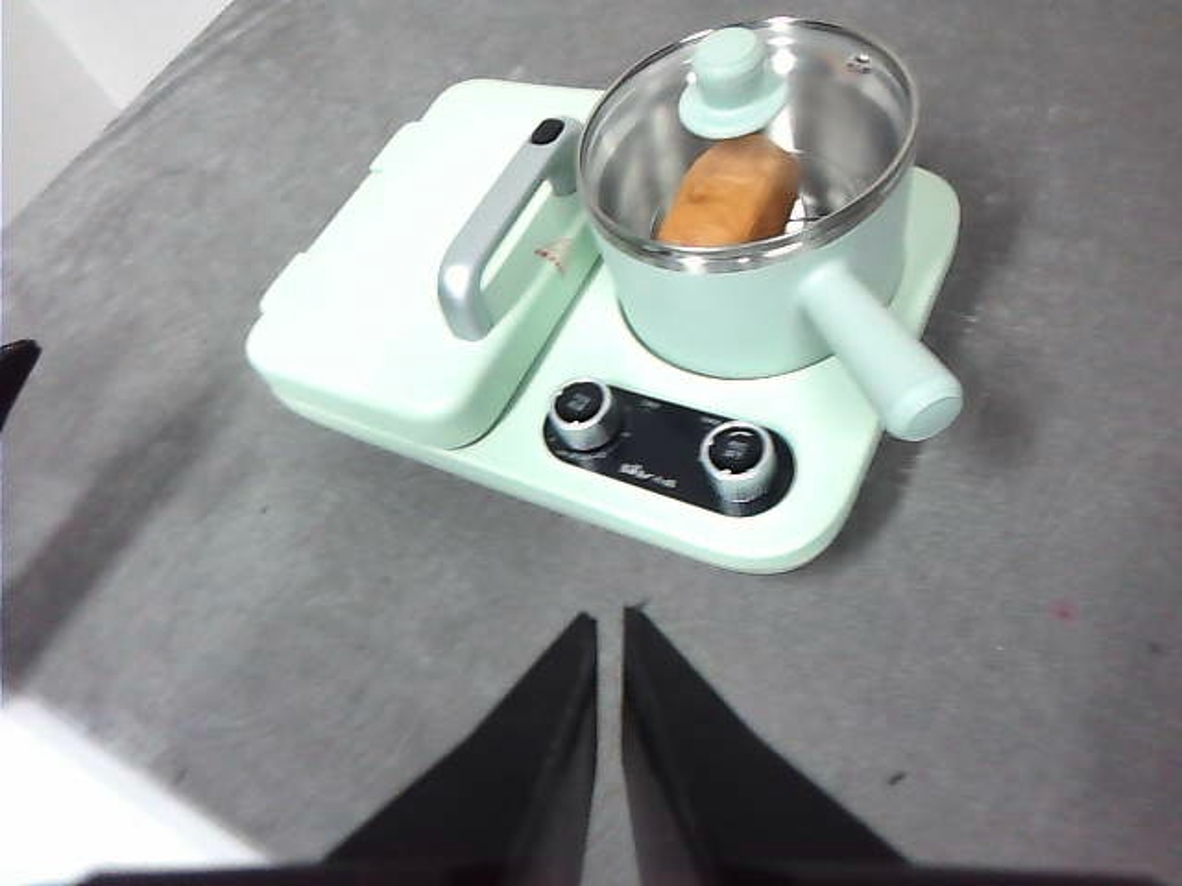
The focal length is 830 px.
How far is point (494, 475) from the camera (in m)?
0.436
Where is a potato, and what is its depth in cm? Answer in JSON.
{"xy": [730, 194], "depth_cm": 37.6}
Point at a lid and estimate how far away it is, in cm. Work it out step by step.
Pixel: (748, 111)
Edge pixels: (586, 201), (911, 85)
Size in the image = sqrt((911 - 586)^2 + (201 - 85)^2) = 345 px
Real size: about 15.1 cm
Distance from the camera = focal length * real size / size in the image = 830 * 15.1 / 345 = 36.3 cm
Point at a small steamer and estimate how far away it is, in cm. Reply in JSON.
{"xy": [748, 277], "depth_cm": 35.8}
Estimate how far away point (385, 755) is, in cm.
42.2
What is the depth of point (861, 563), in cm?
41.4
